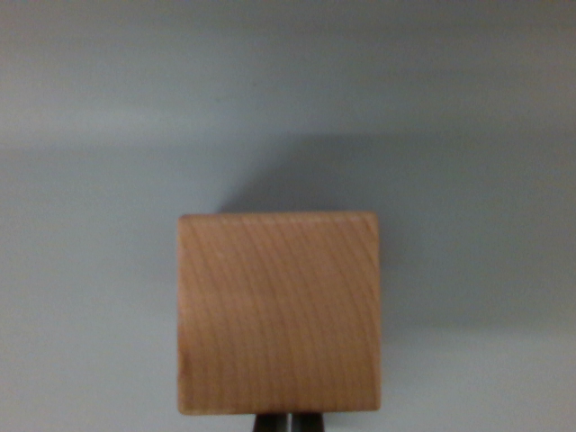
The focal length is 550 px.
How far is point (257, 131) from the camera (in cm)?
16.1
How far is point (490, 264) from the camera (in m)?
0.16
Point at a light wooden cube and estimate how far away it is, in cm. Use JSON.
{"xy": [278, 313], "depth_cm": 11.7}
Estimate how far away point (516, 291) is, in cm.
16.2
